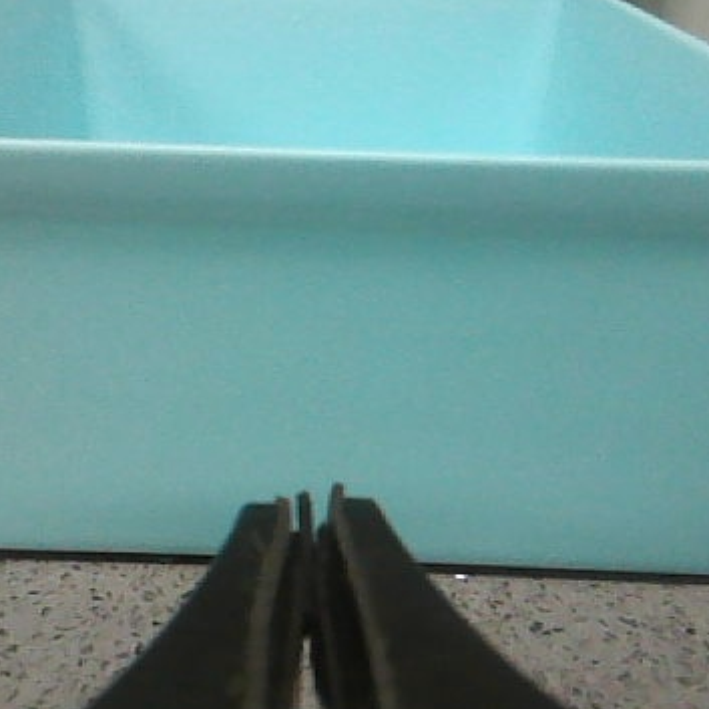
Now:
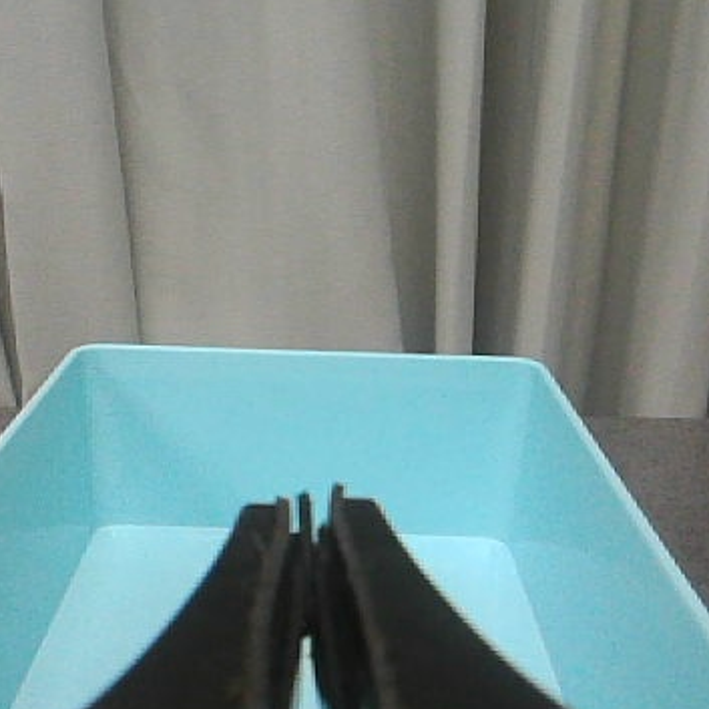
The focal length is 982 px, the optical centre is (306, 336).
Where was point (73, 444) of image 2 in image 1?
[61, 61]
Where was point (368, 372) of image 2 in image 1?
out of view
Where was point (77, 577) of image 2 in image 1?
hidden
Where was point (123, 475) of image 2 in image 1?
[118, 114]
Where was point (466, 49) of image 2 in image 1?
out of view
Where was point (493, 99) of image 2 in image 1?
out of view
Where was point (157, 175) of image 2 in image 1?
out of view
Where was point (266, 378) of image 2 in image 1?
out of view
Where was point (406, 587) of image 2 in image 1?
on the gripper
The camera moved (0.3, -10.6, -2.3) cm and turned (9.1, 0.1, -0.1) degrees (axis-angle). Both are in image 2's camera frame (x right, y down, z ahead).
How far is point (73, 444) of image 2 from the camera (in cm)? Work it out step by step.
Same point in image 1: (61, 61)
Lens distortion: small
With the camera's turn undone = (61, 61) rotated by (-9.1, -0.1, 0.1) degrees = (67, 223)
Disparity in y = 223 - 444 = -221 px
Pixels from centre = 223 - 336 = -113 px
Depth = (focal length * move down - pixels from centre * move ahead) / disparity = (982 * (-10.6) - (-113) * (-2.3)) / (-221) = (-10409.2 - 259.9) / (-221) = -10669.1 / (-221) = 48.3 cm
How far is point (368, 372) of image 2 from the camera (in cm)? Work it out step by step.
Same point in image 1: out of view, so can't triangulate
Depth by eye ~ 50.4 cm
